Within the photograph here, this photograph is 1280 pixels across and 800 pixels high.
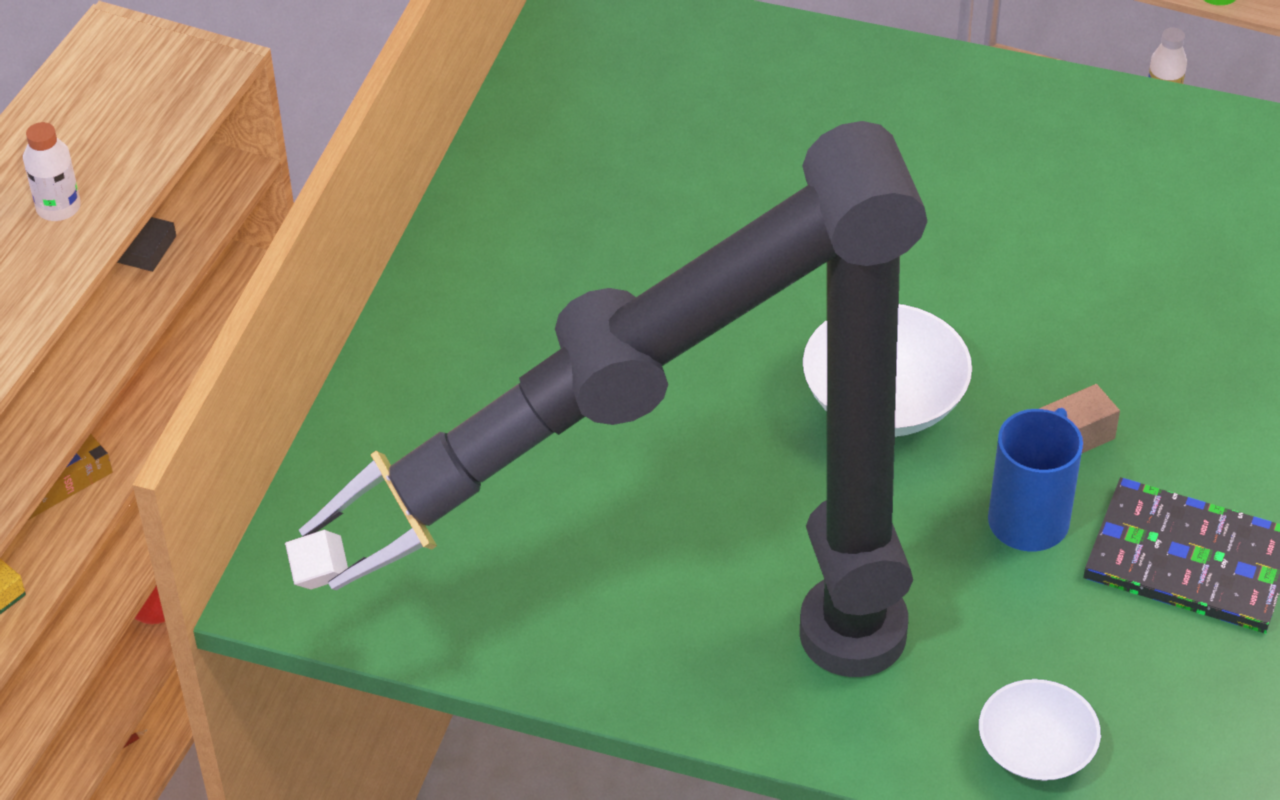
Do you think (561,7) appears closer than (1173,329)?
No

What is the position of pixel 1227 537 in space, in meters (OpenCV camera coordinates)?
(0.544, 0.127, 2.521)

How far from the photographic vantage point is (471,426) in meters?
2.168

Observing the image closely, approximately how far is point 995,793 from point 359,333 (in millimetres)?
807

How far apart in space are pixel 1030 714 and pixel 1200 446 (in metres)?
0.369

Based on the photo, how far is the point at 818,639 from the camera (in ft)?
7.956

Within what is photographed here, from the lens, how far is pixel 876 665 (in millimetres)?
2428

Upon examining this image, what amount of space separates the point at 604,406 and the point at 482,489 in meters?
0.467

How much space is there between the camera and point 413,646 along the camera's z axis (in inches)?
97.22

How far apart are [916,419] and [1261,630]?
390 mm

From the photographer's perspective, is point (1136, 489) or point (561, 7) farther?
point (561, 7)

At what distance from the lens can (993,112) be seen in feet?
9.617

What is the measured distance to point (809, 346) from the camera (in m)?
2.636

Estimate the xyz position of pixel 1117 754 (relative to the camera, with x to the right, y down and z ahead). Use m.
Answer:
(0.418, 0.310, 2.381)

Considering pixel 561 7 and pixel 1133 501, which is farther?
pixel 561 7

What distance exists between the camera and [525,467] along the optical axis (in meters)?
2.608

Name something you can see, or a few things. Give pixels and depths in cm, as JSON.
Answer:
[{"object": "book", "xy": [1188, 555], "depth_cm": 250.8}, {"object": "cube", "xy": [316, 559], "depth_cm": 219.2}]

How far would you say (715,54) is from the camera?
3.000m
